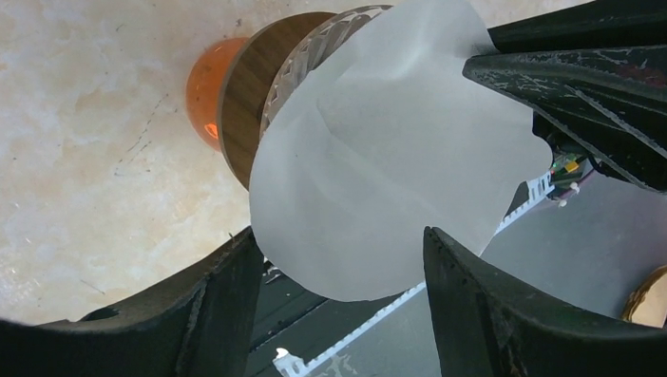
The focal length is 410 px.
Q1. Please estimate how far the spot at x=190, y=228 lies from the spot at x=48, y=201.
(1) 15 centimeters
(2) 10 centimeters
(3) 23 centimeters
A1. (2) 10 centimeters

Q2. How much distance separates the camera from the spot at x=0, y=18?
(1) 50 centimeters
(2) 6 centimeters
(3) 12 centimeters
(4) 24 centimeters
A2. (4) 24 centimeters

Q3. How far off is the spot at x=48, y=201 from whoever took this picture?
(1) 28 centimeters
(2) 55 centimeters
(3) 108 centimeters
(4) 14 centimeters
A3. (1) 28 centimeters

